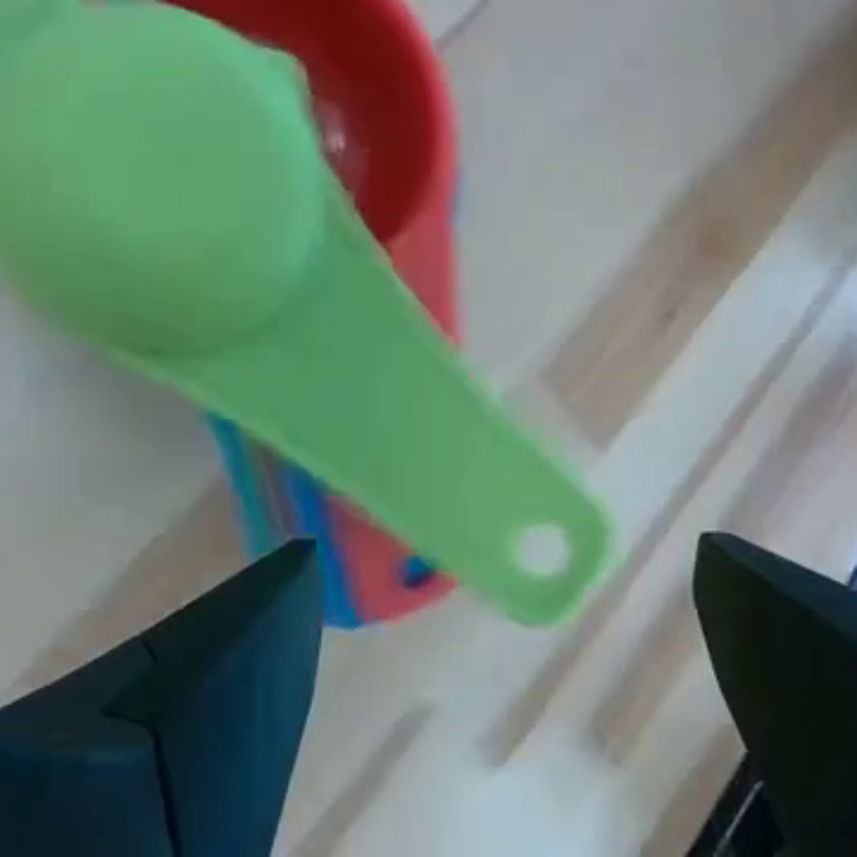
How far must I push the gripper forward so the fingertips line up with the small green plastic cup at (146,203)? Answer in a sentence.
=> Along the tool axis, the small green plastic cup at (146,203) sits beyond the tool tip by 0.010 metres.
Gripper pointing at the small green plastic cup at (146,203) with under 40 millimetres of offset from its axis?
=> no
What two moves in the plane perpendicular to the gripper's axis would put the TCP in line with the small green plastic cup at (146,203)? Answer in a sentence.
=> In the end effector's frame, pointing the fingers straight at the small green plastic cup at (146,203) calls for a shift of 0.049 metres to the left and 0.050 metres up.
